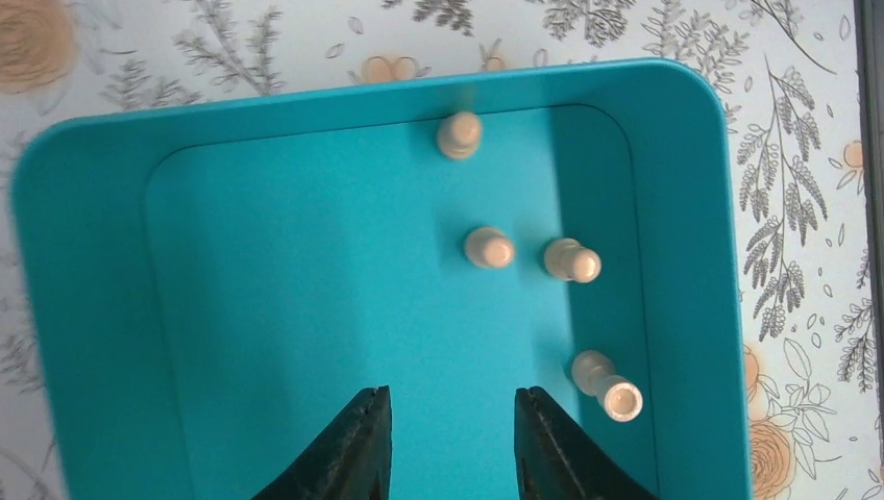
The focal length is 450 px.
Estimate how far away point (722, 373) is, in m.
0.133
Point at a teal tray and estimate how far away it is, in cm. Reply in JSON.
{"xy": [255, 283], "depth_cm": 16.9}
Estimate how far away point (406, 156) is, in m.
0.169
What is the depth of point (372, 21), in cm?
16.6
